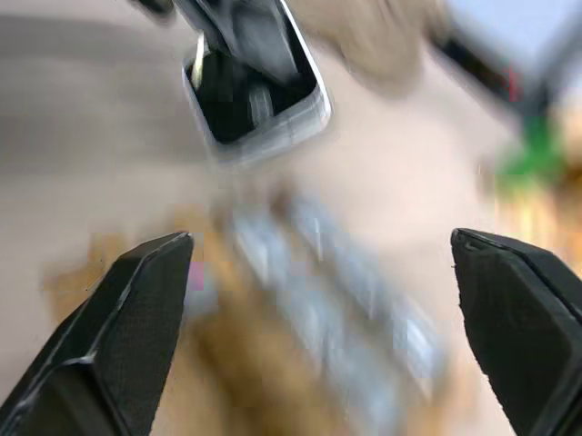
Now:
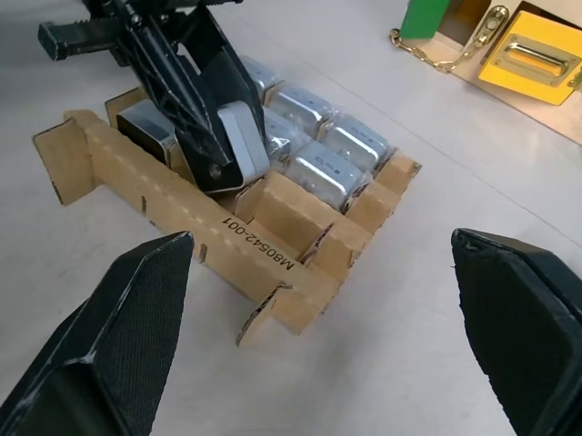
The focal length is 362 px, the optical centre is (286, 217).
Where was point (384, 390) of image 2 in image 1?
out of view
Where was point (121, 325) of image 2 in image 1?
on the gripper
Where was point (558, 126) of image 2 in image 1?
out of view
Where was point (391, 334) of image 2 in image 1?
out of view
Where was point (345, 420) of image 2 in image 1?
out of view
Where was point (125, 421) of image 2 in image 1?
on the gripper
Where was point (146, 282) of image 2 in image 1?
on the gripper
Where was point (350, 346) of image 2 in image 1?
out of view
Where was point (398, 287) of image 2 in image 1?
out of view
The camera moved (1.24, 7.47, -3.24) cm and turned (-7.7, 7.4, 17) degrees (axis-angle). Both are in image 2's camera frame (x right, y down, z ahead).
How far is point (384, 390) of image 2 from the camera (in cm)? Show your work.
In image 1: out of view, so can't triangulate
Depth by eye ≈ 19.5 cm
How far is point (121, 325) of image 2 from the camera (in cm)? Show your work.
In image 1: it moves with the camera, so can't triangulate
Depth by eye ≈ 6.2 cm
